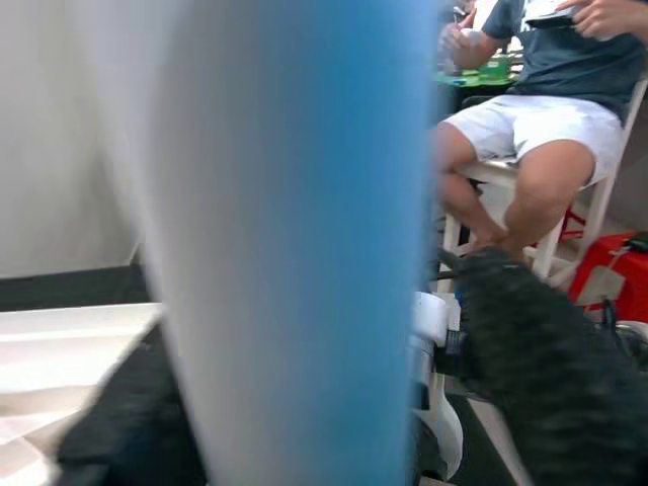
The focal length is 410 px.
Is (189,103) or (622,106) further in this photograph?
(622,106)

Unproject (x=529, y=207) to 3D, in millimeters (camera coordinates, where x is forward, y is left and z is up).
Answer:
(910, -450, 76)

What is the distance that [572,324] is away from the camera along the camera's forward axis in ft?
0.220

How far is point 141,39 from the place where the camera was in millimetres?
49

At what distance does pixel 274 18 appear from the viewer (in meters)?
0.046

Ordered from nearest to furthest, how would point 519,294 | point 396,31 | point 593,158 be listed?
1. point 396,31
2. point 519,294
3. point 593,158

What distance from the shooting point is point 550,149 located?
2.966 ft

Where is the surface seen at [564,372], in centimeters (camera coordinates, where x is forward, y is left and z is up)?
(6.2, -3.6, -2.0)

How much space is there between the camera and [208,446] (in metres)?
0.066

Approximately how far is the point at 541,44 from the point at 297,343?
1.191 m

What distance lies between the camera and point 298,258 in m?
0.055

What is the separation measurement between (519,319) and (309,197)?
0.045m

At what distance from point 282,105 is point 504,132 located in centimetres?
113.0

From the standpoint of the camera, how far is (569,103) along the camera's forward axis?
976 mm

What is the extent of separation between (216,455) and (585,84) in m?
1.193

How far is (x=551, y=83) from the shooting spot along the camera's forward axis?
101.4cm

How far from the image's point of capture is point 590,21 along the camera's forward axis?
2.723 feet

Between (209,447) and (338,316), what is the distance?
0.103ft

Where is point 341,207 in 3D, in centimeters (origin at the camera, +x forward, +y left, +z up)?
(5.3, -0.2, 0.4)

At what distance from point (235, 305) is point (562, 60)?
1175mm

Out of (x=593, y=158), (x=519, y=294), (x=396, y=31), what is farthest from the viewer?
(x=593, y=158)

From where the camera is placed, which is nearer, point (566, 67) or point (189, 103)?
point (189, 103)
